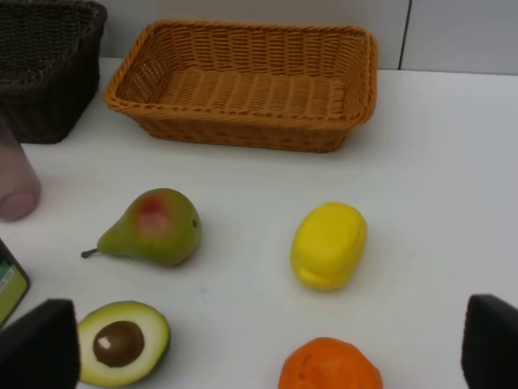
how far till the fingertips are even with the yellow toy lemon
I need it in cm. No need to be exact. Digits only. Answer: 26
Is the round orange left or right of the robot hand? Answer: right
Whether the yellow toy lemon is to the gripper's right. Return a boolean. Answer: true
Measure the sideways offset of the shallower orange-tan woven wicker basket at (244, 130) from the jaws. I need it in cm. No need to be exact. Answer: 2 left
Estimate how far the red-blushed green pear sits to the left or right of the gripper tips. I need it in cm. No need to be exact. Answer: 10 left
Going 51 cm along the direction the fingers point: short of the red-blushed green pear still? Return a boolean. Answer: false
gripper pushed 20 cm where it points... still short of the shallower orange-tan woven wicker basket? Return a boolean. Answer: true
